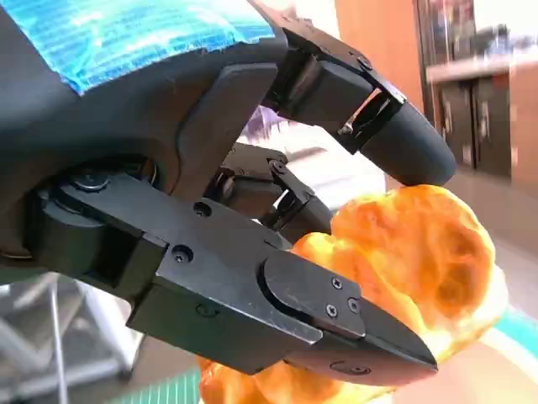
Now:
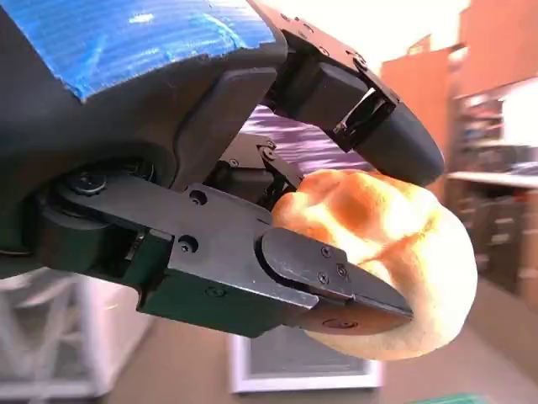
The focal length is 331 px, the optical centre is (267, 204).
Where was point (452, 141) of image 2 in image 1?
[424, 38]
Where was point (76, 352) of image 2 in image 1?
[93, 333]
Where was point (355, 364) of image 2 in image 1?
hidden
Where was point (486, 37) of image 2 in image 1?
out of view
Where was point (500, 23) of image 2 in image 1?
out of view
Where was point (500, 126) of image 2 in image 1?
[471, 7]
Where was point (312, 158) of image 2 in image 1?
hidden
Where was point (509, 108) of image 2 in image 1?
out of view
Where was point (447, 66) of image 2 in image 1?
out of view
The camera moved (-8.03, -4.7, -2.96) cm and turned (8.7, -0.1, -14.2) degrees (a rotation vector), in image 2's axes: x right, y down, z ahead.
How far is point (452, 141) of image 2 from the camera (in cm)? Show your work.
In image 1: (424, 38)
Lens distortion: small
Without the rotation = (424, 38) rotated by (-8.7, 0.1, 14.2) degrees = (445, 137)
Parallax in x = 445 - 452 = -7 px, too small to triangulate
Estimated depth ≈ 315.1 cm
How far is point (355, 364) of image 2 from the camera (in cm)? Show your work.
In image 1: hidden, so can't triangulate
Estimated depth ≈ 138.2 cm
